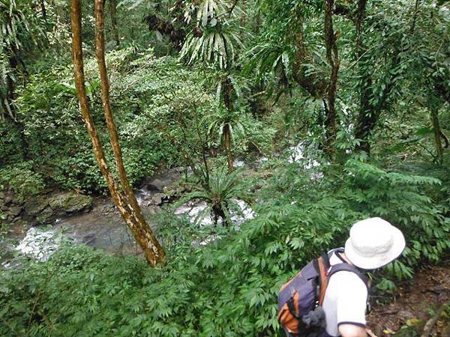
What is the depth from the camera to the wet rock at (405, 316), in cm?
257.4
